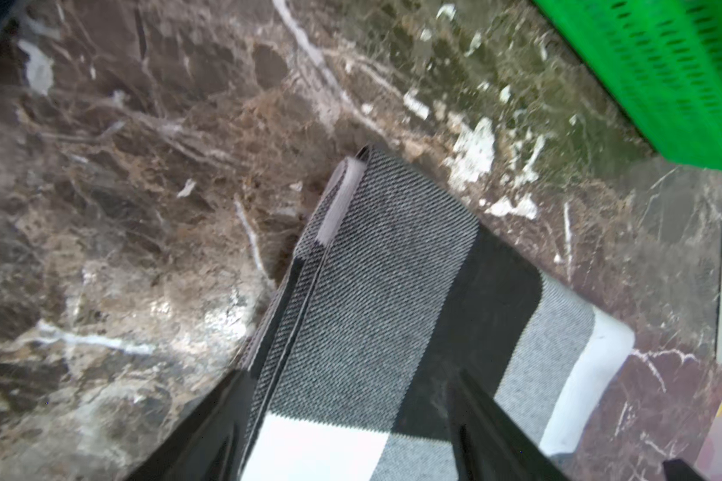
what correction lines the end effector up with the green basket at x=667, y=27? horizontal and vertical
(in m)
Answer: right: 0.160, up: 0.103
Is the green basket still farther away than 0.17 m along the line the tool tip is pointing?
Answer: Nope
